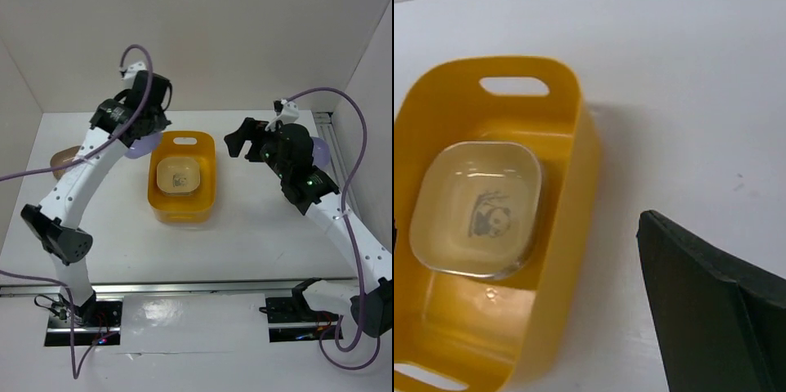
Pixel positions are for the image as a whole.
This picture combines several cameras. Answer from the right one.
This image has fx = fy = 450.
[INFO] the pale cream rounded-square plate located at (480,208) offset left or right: 0.053 m to the left
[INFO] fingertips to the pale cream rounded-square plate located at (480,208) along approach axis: 0.197 m
